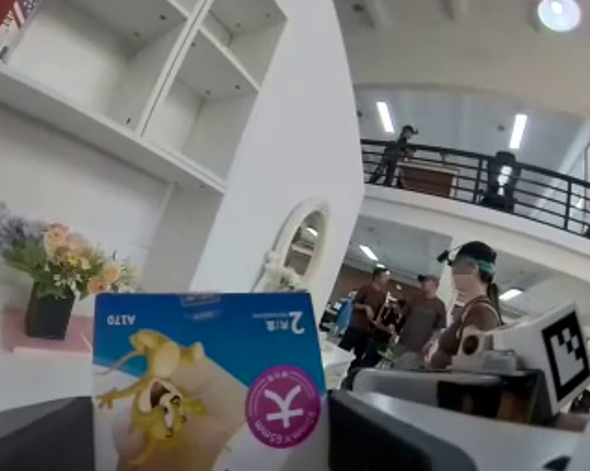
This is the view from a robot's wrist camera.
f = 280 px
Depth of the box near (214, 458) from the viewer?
6 centimeters
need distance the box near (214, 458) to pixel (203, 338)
4 centimeters
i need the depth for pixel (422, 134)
534 centimeters
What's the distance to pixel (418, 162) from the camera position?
473 centimeters
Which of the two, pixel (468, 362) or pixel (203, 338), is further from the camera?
Pixel (468, 362)
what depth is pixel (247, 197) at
119 centimeters
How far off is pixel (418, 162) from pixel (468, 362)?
509 centimeters
